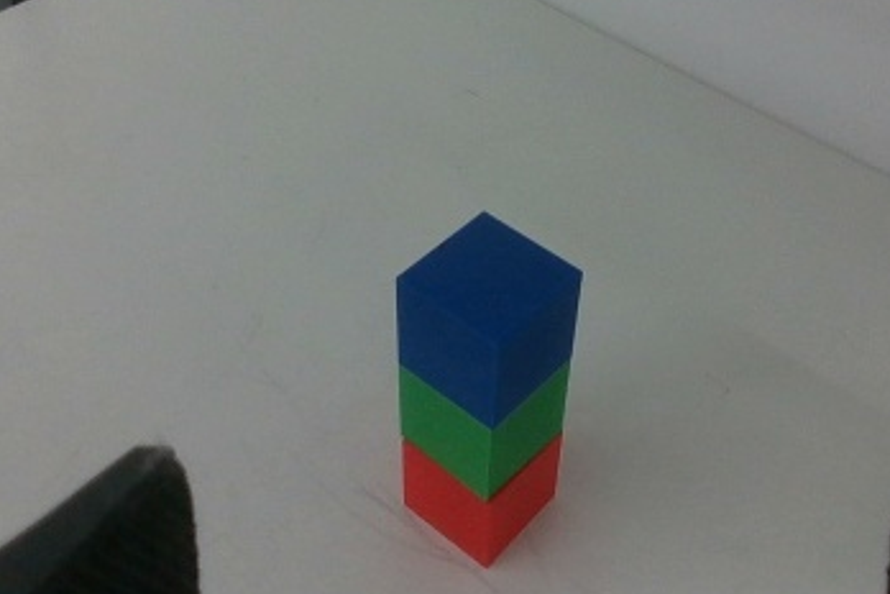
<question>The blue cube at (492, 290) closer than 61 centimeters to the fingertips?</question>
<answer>Yes.</answer>
